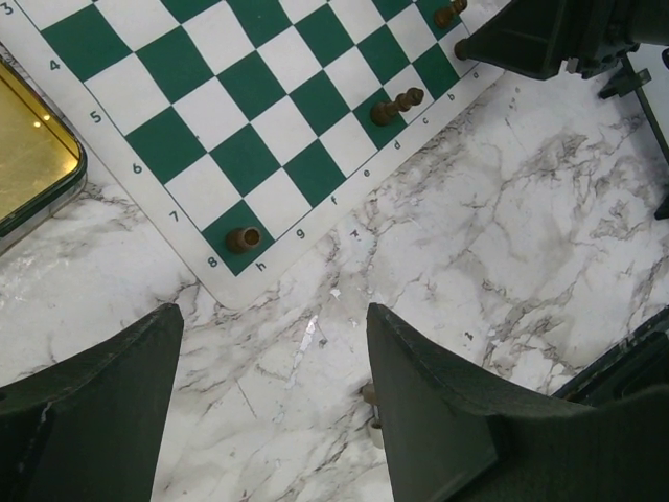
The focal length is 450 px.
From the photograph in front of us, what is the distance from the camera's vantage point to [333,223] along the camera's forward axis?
0.332m

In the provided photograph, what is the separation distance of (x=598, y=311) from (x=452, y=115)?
0.827ft

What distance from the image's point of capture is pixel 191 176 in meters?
0.285

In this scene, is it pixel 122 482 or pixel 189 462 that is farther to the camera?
pixel 189 462

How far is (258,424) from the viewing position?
29.8 centimetres

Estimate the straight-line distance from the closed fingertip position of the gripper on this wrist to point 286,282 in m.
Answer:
0.167

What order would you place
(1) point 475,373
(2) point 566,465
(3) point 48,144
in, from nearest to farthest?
(2) point 566,465 → (1) point 475,373 → (3) point 48,144

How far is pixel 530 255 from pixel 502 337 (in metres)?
0.081

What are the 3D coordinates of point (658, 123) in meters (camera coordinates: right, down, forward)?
(0.329, -0.130, 0.492)

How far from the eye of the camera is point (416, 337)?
0.372 feet

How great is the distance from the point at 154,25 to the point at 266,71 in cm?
7.7

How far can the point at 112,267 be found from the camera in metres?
0.260

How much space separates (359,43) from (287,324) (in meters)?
0.220

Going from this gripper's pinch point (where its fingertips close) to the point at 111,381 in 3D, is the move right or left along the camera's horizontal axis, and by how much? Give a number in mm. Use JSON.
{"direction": "left", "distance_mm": 24}

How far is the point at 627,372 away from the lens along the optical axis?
0.482 m

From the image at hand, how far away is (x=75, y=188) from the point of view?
0.237 metres

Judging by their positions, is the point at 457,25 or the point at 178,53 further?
the point at 457,25

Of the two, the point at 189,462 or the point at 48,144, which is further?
the point at 189,462

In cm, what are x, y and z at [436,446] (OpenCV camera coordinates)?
(1.8, 3.4, 8.1)

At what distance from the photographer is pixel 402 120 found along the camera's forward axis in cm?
36.7

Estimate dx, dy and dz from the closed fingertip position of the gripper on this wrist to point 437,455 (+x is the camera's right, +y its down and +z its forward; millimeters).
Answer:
(38, 15, -68)

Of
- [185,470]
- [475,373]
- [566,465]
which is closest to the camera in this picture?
[566,465]

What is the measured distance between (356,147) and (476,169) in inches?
4.74

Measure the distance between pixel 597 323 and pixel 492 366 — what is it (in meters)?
0.145

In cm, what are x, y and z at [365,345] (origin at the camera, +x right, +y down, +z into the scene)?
(2.2, 7.1, 34.1)

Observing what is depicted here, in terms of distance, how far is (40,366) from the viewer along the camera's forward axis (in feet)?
0.783

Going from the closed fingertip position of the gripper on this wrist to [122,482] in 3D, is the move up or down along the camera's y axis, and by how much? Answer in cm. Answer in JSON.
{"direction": "down", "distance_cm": 2.9}
